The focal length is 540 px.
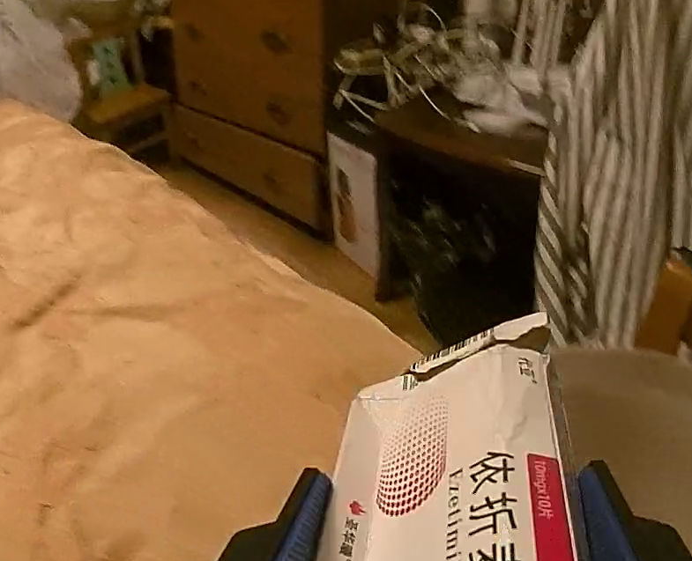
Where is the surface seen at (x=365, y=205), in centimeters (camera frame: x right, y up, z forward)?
(4.2, 17.3, 125.0)

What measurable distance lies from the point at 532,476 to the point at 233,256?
1.028 feet

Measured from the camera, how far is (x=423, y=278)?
3.340 ft

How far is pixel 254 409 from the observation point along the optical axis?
0.27 meters

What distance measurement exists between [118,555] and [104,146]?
542 millimetres

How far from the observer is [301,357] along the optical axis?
0.30 metres

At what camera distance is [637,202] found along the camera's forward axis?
626mm

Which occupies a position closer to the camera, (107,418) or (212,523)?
(212,523)

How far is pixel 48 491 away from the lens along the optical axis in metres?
0.24

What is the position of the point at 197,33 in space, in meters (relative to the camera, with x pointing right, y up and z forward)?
(-0.483, 0.753, 1.498)

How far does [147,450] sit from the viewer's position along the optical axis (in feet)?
0.84

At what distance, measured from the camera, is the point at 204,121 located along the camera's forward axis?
65.14 inches

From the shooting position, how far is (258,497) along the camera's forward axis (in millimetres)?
231

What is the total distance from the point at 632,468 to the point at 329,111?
1.09 m

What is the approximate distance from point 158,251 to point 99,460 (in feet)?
0.59

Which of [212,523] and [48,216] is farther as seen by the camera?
[48,216]

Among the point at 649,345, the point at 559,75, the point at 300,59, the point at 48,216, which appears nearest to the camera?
the point at 649,345

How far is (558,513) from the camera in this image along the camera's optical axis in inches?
3.42

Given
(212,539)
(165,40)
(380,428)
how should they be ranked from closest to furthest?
(380,428) → (212,539) → (165,40)

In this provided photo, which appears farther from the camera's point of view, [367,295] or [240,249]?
[367,295]

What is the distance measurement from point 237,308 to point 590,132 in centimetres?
57.2

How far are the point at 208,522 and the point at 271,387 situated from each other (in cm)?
8.2

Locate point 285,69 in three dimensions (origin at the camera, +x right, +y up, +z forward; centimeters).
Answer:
(-16.6, 51.6, 125.5)
